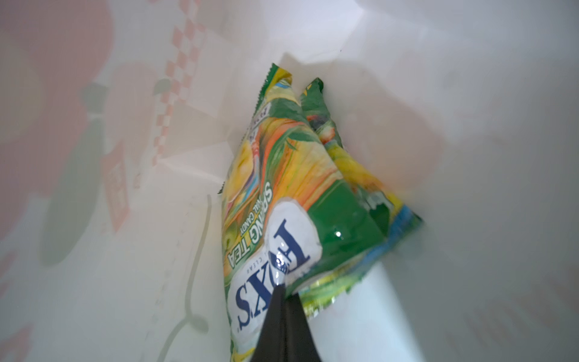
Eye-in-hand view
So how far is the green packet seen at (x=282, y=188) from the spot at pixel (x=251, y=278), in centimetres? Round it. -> 5 centimetres
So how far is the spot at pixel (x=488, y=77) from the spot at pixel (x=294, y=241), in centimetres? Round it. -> 13 centimetres
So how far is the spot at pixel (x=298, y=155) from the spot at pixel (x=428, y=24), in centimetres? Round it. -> 11 centimetres
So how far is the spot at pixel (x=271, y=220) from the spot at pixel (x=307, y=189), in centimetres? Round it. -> 2 centimetres
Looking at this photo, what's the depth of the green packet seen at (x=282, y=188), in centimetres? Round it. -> 10 centimetres
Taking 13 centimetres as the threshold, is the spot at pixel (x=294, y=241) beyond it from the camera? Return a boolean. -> false
